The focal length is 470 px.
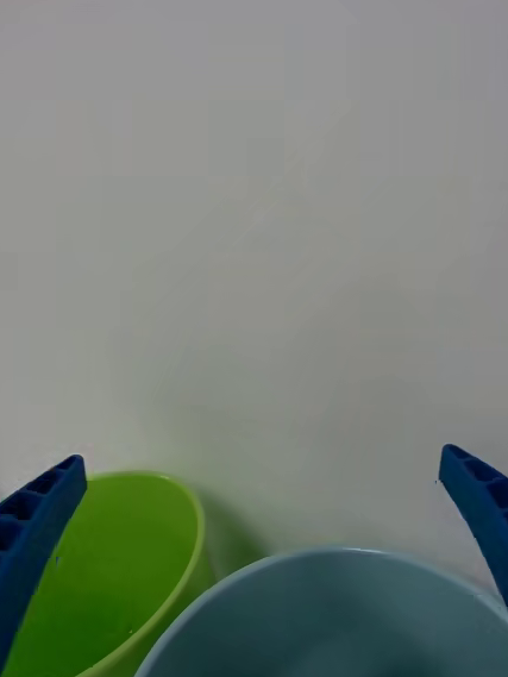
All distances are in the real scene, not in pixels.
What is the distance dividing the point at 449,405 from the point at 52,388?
0.366m

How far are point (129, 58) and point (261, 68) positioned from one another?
3.22 inches

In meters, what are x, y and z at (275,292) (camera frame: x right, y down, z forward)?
(0.010, -0.023, 0.227)

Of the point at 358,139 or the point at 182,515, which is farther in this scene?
the point at 182,515

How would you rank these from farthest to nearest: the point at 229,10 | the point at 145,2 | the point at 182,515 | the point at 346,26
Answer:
the point at 182,515, the point at 145,2, the point at 229,10, the point at 346,26

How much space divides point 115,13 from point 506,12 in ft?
0.583

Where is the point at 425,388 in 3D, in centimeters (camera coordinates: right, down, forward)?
(7.2, 2.1, 19.6)

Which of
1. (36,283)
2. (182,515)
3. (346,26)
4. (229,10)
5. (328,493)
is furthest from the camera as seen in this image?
(36,283)

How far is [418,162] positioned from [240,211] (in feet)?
0.283

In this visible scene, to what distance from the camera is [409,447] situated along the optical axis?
21.3 cm

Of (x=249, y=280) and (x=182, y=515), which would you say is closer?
(x=249, y=280)

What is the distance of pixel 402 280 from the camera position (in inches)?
7.23

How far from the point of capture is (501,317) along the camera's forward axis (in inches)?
6.53

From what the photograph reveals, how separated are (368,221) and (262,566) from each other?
17.5cm

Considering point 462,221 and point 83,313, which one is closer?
point 462,221

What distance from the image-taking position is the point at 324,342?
0.722 feet

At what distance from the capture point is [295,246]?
0.686ft

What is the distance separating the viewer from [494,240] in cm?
15.7

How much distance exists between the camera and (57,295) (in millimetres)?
364

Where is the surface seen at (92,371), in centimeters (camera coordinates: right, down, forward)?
(-13.0, 2.7, 37.8)

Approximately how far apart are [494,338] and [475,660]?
14.4 centimetres

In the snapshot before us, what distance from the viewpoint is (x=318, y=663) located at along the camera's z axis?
246 millimetres

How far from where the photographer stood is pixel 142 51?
221 mm
